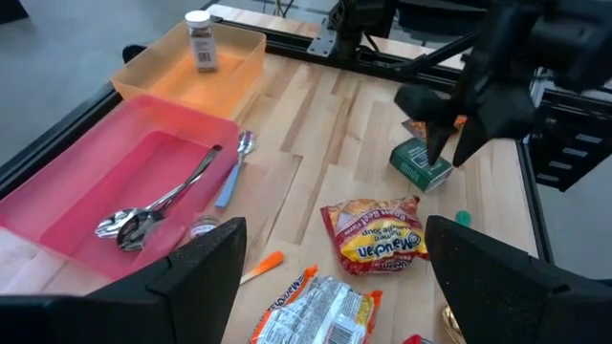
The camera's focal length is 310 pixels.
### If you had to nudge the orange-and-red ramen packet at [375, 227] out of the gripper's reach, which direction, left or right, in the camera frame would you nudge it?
right

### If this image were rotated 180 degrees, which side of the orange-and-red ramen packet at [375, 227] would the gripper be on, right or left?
right

